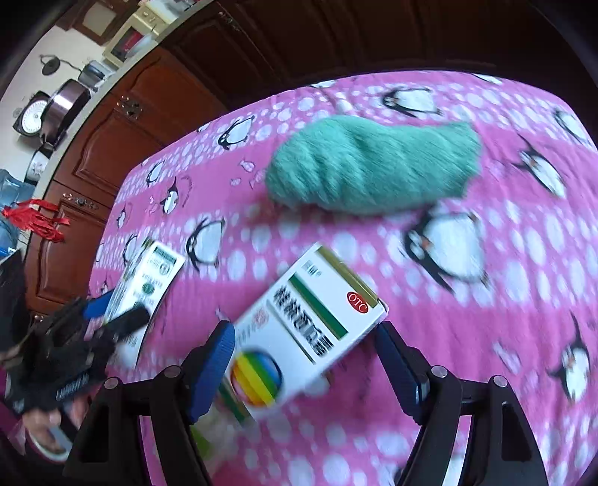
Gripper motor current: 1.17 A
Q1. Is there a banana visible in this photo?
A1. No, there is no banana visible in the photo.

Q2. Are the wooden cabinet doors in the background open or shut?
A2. Shut

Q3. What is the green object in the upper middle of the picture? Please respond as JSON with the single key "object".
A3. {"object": "towel"}

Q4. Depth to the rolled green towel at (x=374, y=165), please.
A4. Roughly 4.2 in.

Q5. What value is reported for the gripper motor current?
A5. 1.17 A

